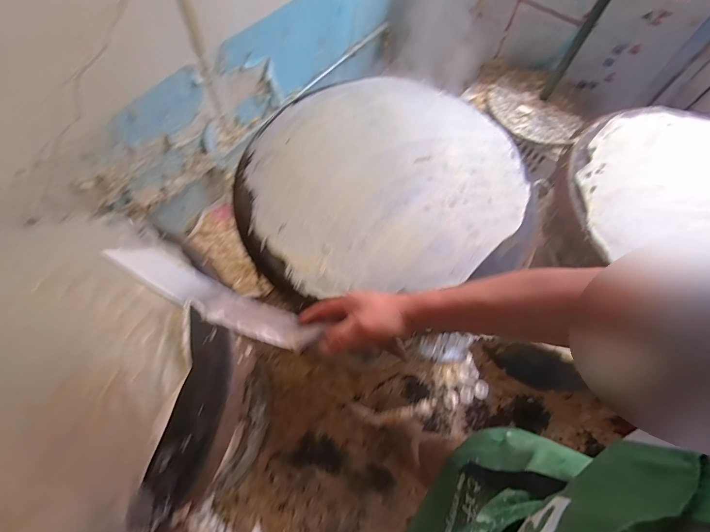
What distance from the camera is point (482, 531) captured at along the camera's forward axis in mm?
485

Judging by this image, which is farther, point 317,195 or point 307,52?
point 307,52

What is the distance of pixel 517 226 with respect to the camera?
757 millimetres

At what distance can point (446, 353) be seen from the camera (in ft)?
2.32

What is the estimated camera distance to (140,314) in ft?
2.02

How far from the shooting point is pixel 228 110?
1.26 m

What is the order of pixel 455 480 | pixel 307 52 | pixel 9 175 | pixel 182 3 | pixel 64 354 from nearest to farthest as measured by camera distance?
pixel 64 354 → pixel 455 480 → pixel 9 175 → pixel 182 3 → pixel 307 52

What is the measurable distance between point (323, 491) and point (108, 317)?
0.93 m

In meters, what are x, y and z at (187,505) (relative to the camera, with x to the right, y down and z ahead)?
(-0.249, 0.357, 0.546)

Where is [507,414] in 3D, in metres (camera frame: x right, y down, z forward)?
(0.562, 0.549, 1.354)

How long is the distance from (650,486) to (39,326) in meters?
0.80

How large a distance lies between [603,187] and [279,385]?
3.561 ft

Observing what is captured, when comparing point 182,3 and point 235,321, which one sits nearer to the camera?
point 235,321

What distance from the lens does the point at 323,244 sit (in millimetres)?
692

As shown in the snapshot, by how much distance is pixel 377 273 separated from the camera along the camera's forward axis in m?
0.68

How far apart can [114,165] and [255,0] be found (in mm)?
736

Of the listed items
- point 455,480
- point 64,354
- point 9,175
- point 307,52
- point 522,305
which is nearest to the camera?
point 522,305

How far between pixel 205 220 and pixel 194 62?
1.999ft

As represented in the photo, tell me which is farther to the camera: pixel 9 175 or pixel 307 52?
pixel 307 52

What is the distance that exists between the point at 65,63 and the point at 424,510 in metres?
1.23

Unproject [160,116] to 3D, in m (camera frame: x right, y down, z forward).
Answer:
(-0.550, -0.425, 1.037)

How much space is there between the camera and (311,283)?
2.194 ft

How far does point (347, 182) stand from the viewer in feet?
2.50
